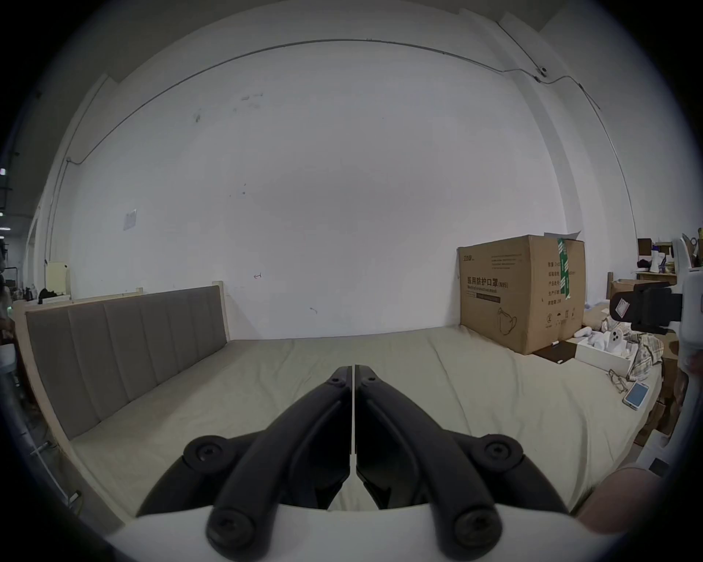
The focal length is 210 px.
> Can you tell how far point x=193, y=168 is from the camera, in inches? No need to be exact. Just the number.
44
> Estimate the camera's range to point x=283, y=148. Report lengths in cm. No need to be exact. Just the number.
115
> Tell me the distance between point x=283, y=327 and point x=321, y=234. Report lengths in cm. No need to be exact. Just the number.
60
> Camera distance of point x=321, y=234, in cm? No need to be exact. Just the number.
119
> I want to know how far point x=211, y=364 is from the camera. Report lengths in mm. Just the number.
780
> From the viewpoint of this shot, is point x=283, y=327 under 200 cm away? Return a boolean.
True
